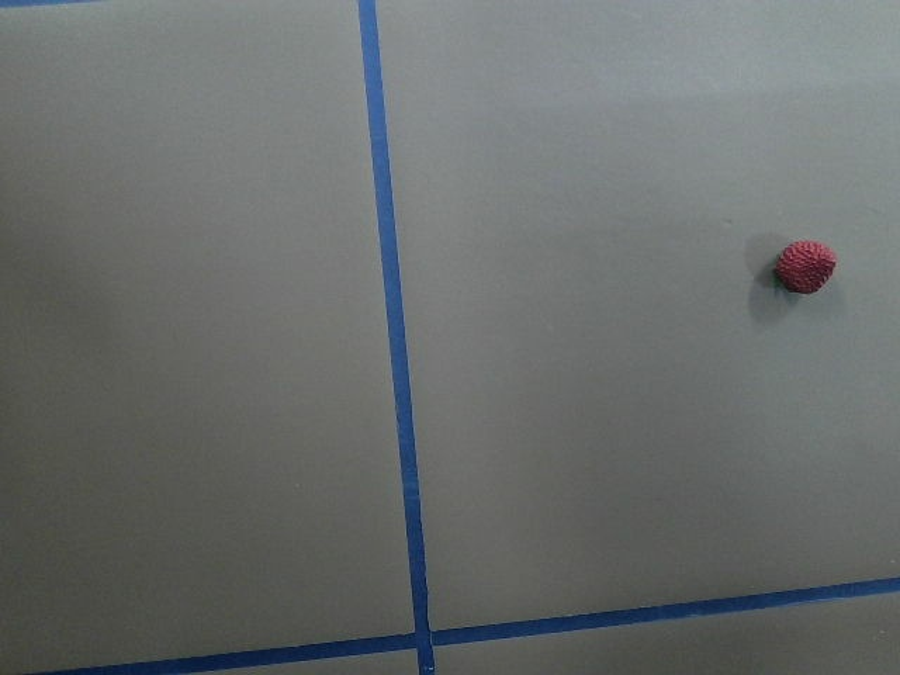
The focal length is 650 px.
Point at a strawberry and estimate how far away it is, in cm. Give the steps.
Location: (805, 266)
Edge pixels: (792, 291), (816, 242)
Apparent size = √((816 - 792)² + (291 - 242)²) = 55 px
Actual size ≈ 3.1 cm
Depth = focal length × actual size / apparent size = 650 × 3.1 / 55 = 36.6 cm
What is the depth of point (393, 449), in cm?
38.6
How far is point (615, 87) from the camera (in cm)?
38.3
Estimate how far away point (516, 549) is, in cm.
39.4
